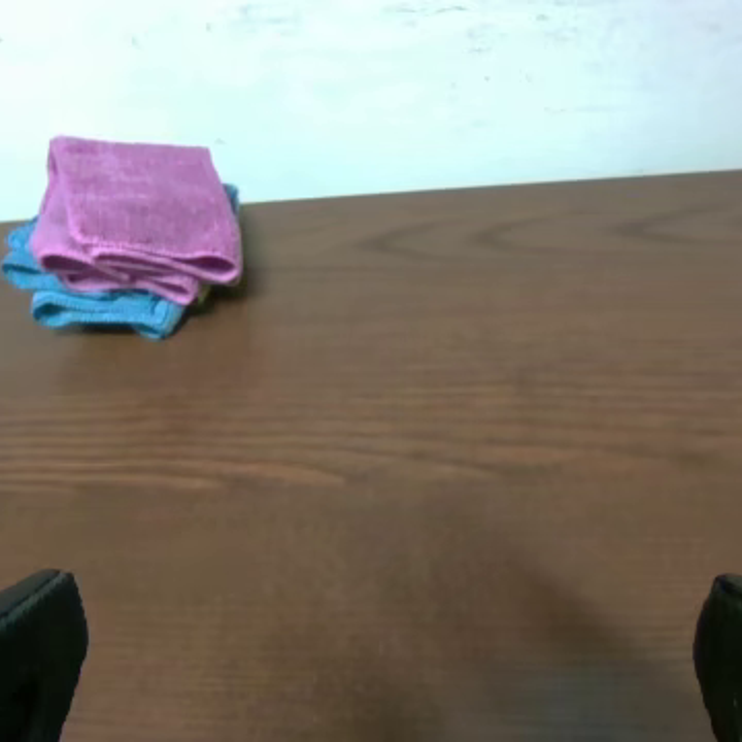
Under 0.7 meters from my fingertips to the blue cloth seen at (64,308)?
yes
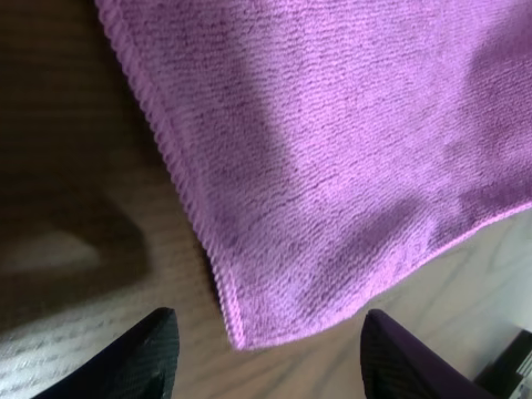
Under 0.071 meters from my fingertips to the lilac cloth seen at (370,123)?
no
